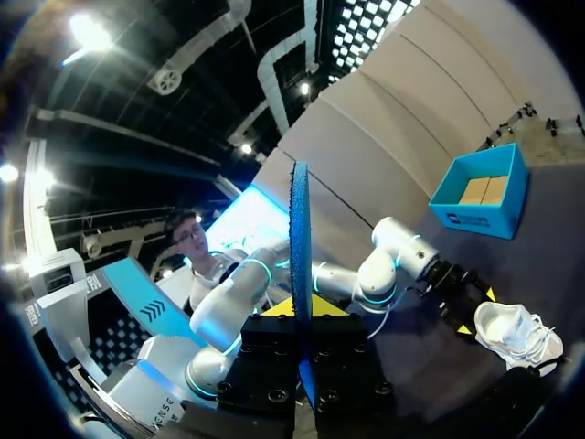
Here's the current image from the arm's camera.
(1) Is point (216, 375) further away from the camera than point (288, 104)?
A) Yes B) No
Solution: B
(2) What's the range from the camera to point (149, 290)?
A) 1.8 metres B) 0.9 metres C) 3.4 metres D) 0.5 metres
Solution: A
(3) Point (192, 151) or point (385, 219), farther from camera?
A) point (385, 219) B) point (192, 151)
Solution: B
